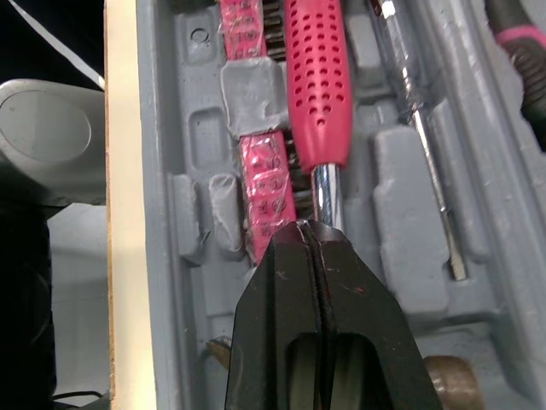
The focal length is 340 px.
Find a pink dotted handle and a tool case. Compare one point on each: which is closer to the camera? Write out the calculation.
Pink dotted handle: at (317, 64), depth ≈ 11.5 cm
Tool case: at (201, 100), depth ≈ 13.9 cm
Depths: 11.5 < 13.9
Answer: pink dotted handle
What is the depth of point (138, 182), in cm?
14.0
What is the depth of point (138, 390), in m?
0.12
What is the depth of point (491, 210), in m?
0.10
